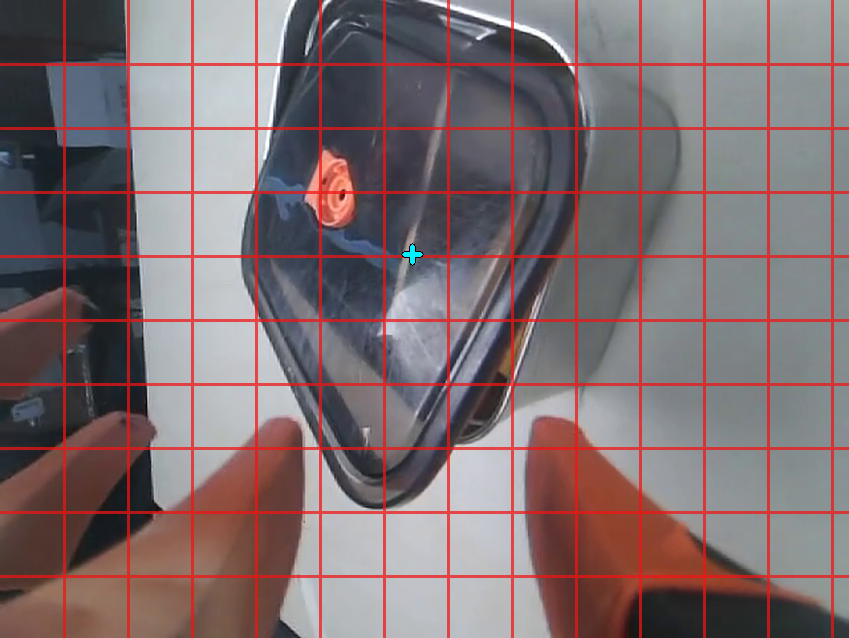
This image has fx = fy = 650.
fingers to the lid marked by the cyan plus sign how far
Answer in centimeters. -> About 11.8 centimeters
